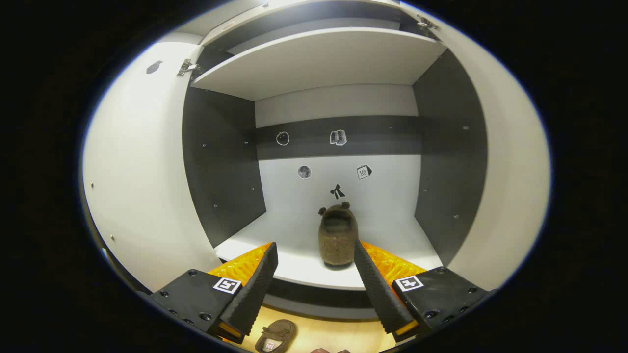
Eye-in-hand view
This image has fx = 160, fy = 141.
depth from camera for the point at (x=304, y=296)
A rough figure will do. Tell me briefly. 0.30 metres from the camera.
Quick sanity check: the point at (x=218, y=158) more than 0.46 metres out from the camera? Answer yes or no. no
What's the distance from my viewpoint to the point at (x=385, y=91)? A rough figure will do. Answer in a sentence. It's roughly 0.33 metres from the lens.
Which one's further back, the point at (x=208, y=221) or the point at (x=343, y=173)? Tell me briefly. The point at (x=343, y=173), by depth.
